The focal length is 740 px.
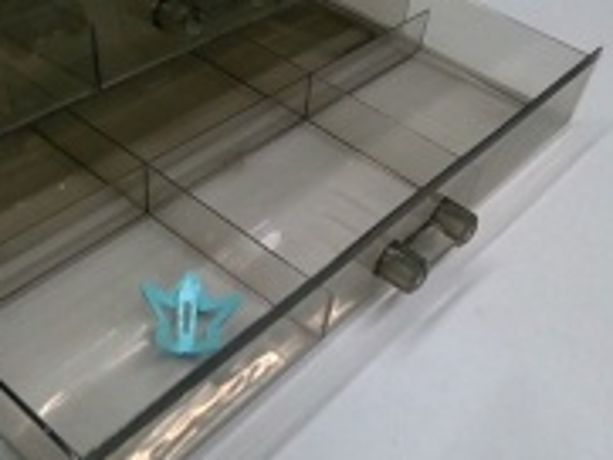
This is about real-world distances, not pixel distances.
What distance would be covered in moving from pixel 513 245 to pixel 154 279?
0.108 meters

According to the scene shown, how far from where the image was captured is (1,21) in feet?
0.539

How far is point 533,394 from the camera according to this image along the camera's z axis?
18.2cm

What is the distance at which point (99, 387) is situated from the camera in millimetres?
169

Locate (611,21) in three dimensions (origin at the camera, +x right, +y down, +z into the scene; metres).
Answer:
(0.140, -0.095, 0.350)

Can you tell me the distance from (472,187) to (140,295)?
0.102 m

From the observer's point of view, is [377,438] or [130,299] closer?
[377,438]

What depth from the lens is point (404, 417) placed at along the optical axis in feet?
0.565

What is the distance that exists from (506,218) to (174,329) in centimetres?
11.2

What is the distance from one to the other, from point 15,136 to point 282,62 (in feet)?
0.346

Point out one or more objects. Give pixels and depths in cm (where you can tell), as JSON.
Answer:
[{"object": "small turquoise clip", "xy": [187, 312], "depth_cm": 18.5}, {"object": "pulled-out bottom drawer", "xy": [492, 113]}]

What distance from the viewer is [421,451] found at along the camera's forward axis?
0.544ft

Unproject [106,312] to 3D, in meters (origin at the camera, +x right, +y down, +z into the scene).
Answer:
(-0.051, 0.021, 0.185)

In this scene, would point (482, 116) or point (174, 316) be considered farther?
point (482, 116)

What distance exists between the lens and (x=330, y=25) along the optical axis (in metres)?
0.313

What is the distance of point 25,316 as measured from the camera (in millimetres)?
182

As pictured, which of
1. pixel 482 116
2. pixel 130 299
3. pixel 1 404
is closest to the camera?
pixel 1 404

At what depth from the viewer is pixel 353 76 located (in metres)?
0.285
